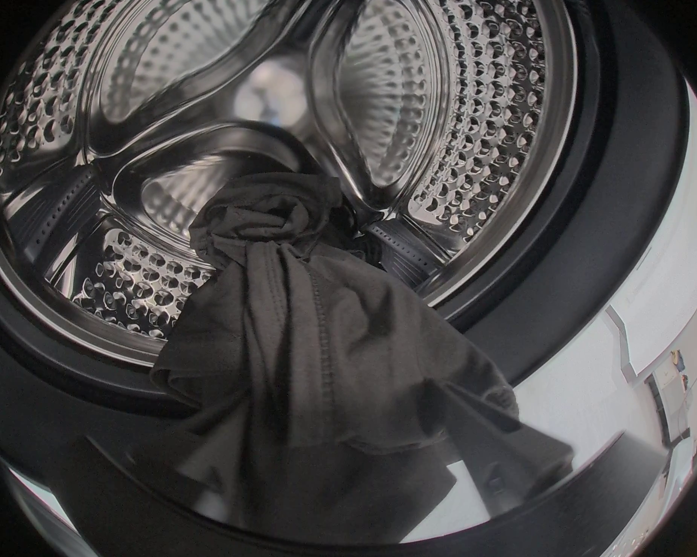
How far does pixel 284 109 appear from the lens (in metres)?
0.17

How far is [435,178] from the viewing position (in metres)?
0.28

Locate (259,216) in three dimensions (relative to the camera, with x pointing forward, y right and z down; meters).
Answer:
(0.138, -0.068, -0.047)

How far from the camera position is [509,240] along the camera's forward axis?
4.06 inches

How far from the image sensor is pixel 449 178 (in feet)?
0.84

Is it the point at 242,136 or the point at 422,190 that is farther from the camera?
the point at 422,190

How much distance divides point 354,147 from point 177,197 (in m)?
0.25

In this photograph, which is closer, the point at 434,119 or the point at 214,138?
the point at 214,138

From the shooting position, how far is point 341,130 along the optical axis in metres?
0.22

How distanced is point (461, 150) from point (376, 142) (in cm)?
12.6

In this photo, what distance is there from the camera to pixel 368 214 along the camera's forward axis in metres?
0.33

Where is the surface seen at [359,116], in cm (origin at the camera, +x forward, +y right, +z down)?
(21.5, 1.5, -21.6)

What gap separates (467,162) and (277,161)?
0.25 metres

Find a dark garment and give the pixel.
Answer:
[319,355]

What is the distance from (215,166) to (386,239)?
0.24 m

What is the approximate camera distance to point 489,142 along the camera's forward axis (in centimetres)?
18.9

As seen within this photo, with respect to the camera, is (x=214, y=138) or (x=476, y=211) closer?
(x=214, y=138)

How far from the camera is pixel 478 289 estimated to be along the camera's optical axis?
11.5cm
